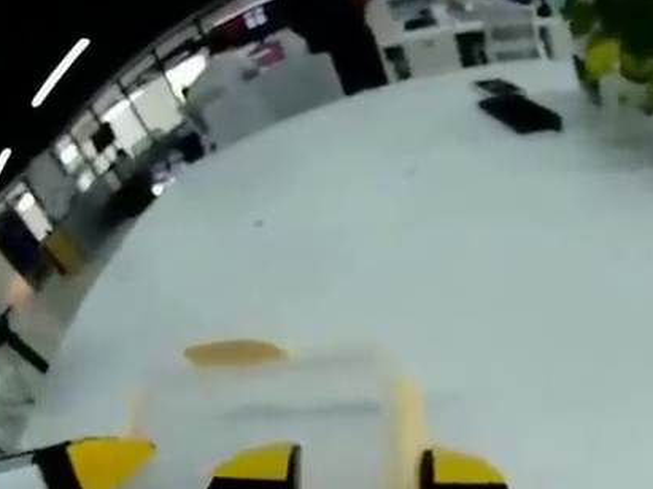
- Tell me the distance from the viewpoint to the surface at <390, 77>.
- 97.3 inches.
- Tell me the distance from the viewpoint to the surface at <166, 340>.
- 13.5 inches.
- Tell me the distance from the viewpoint to the surface at <151, 61>.
- 165.5 inches.
- Tell me the distance from the viewpoint to the surface at <575, 319>.
- 6.9 inches.
- Tell me the distance from the viewpoint to the surface at <309, 150>.
- 24.5 inches.
- Tell me the distance from the viewpoint to the surface at <409, 61>.
- 93.5 inches.
